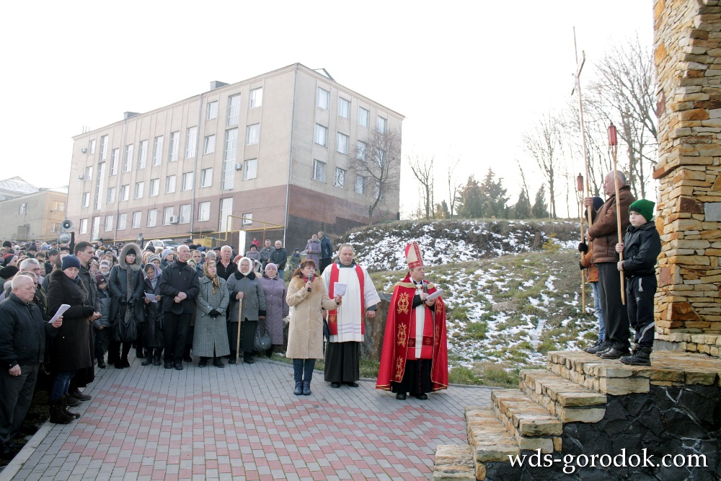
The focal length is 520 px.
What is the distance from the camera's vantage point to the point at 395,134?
123 feet

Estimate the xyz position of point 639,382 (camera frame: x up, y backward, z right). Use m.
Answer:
(-1.23, -4.54, 2.42)

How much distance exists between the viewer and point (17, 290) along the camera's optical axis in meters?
5.38

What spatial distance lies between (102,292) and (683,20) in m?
10.6

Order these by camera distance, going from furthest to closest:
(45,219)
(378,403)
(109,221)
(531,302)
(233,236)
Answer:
(45,219) > (109,221) > (233,236) > (531,302) > (378,403)

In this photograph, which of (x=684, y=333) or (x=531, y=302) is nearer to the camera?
(x=684, y=333)

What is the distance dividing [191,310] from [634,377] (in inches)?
279

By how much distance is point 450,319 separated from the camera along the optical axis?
12.7 metres

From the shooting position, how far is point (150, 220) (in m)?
40.0

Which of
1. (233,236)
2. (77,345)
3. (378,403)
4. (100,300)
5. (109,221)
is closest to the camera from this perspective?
(77,345)

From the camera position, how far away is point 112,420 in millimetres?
6082

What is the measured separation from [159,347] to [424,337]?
4761 millimetres

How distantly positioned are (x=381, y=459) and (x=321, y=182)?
94.7ft

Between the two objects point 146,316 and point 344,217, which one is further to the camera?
point 344,217

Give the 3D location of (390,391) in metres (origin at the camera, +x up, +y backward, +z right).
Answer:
(-2.28, -7.88, 0.45)

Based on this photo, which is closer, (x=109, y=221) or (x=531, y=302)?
(x=531, y=302)

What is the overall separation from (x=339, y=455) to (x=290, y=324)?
2933 mm

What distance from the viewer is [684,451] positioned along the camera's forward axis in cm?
455

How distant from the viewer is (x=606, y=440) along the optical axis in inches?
178

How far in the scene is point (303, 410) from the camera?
6.76 meters

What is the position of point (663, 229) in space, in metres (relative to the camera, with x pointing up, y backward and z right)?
(0.18, -8.65, 5.00)

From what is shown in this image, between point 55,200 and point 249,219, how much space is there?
40.9m

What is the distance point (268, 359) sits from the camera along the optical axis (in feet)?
33.3
